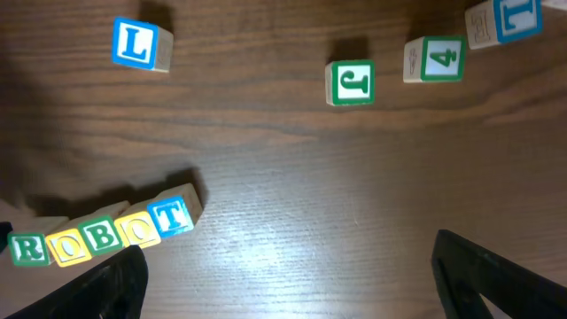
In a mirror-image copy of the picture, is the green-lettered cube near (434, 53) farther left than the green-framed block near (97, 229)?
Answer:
yes
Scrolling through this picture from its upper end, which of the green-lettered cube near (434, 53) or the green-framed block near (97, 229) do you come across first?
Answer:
the green-lettered cube
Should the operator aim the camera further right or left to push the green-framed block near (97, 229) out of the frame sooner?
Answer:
right
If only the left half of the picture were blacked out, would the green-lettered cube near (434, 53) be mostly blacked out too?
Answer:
no
